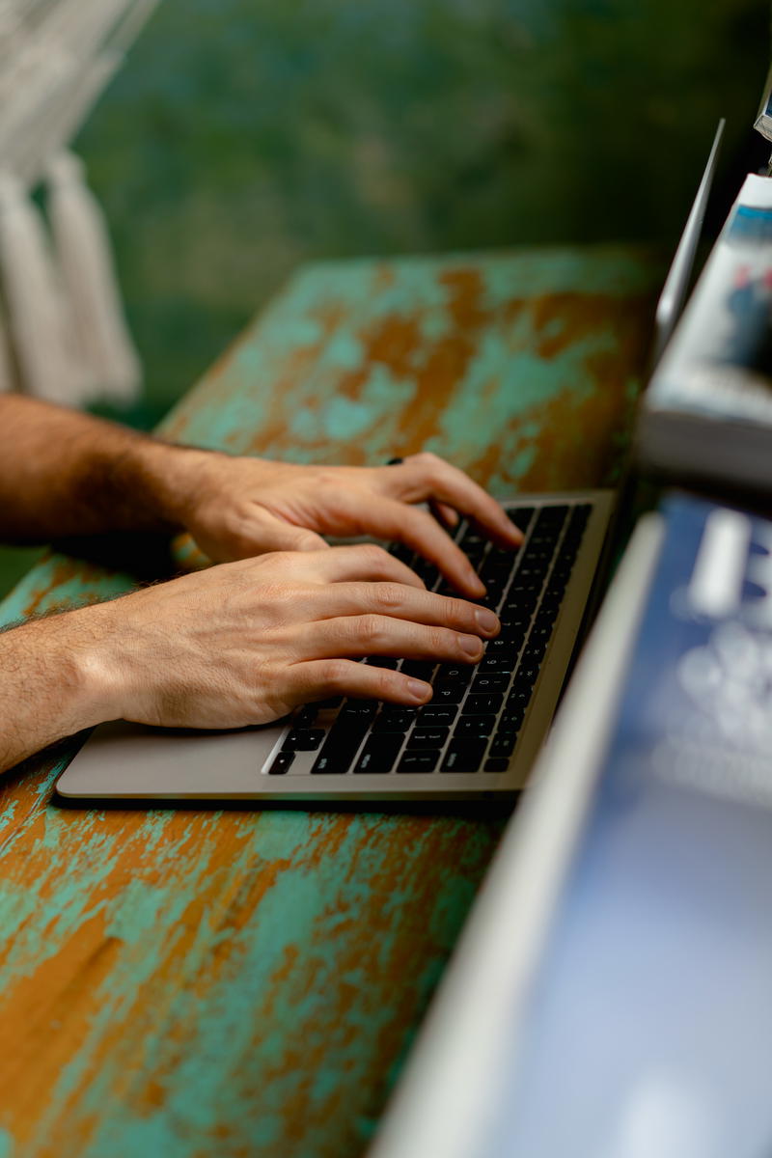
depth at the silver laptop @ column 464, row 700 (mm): 742
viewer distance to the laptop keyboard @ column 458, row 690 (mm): 749
